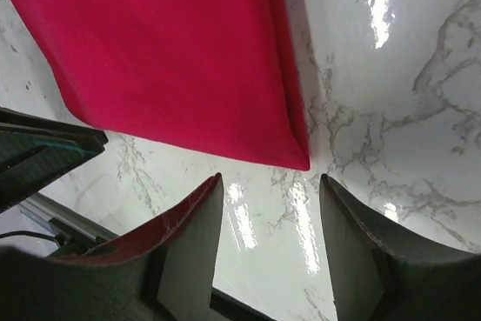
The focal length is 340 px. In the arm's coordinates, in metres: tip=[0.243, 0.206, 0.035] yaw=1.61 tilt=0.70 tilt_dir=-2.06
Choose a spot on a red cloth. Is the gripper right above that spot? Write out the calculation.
Red cloth: pixel (157, 24)
Spot straight below the gripper: (288, 169)
Offset right in the picture: about -0.066 m
Offset up in the picture: about 0.059 m
Picture right, in the arm's axes = (cos(yaw), sin(yaw)) = (cos(1.61), sin(1.61)) = (-0.039, 0.999)
Picture up, in the arm's axes = (-sin(yaw), cos(yaw)) = (-0.999, -0.039)
Move = offset right * picture right + offset up * picture up = -0.066 * (-0.039, 0.999) + 0.059 * (-0.999, -0.039) = (-0.056, -0.068) m
Goal = tip + move = (0.243, 0.206) + (-0.056, -0.068) = (0.187, 0.138) m
Length of the move = sqrt((-0.056)^2 + (-0.068)^2) = 0.088 m
Lined up (within 0.02 m)? 0.088 >= 0.02, so no
